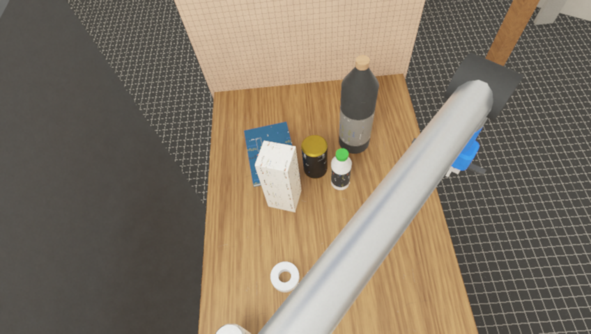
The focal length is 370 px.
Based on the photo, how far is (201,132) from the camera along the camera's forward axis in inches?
89.11

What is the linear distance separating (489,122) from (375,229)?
2114 mm

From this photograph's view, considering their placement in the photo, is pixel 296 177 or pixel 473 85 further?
pixel 296 177

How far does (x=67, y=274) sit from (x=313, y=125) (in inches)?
28.73

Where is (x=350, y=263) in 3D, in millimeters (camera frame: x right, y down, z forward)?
(47, 82, 317)

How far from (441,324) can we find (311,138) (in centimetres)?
51.9

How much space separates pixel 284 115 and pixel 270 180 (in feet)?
1.146

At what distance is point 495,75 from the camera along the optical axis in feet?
1.420

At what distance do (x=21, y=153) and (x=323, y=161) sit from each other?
2.131 ft

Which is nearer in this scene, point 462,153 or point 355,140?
point 462,153

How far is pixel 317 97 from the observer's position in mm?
1168

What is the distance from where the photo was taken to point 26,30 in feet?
2.569

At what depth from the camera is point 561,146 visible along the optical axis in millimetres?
2032

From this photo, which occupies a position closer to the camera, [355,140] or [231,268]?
[231,268]

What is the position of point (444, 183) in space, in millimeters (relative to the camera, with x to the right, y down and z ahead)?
(791, 87, 1971)

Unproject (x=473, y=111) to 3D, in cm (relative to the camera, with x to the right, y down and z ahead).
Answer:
(19.8, -6.2, 41.4)

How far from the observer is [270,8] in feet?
3.146

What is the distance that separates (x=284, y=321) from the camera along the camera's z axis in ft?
0.964

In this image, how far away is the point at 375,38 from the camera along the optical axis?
3.496 ft

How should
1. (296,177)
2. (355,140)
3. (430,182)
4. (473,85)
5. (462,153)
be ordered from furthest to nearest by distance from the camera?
(355,140)
(296,177)
(462,153)
(473,85)
(430,182)

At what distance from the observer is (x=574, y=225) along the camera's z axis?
5.930ft

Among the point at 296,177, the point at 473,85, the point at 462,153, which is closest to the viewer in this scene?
the point at 473,85

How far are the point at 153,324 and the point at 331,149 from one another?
2.748 feet
